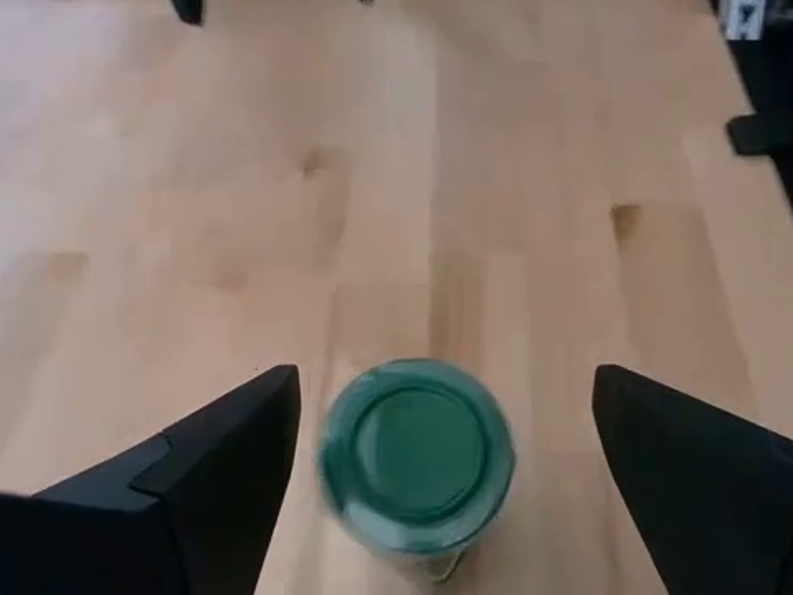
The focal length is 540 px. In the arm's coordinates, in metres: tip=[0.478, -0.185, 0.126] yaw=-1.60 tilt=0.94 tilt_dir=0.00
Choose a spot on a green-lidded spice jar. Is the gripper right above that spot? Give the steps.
Green-lidded spice jar: at (415, 450)
Spot straight below the gripper: (441, 424)
Offset right in the image ≈ -0.006 m
Offset up in the image ≈ -0.006 m
Image right, in the arm's axes = (cos(yaw), sin(yaw)) = (cos(-1.60), sin(-1.60)) = (-0.029, -1.000)
Image up, in the arm's axes = (-sin(yaw), cos(yaw)) = (1.000, -0.029)
Move = offset right · image right + offset up · image up = -0.006 · (-0.029, -1.000) + (-0.006) · (1.000, -0.029) = (-0.006, 0.006) m
New position = tip + move = (0.478, -0.185) + (-0.006, 0.006) = (0.472, -0.179) m
Length of the move = √((-0.006)² + 0.006²) = 0.008 m
Lined up (within 0.02 m)? 0.008 < 0.02, so yes
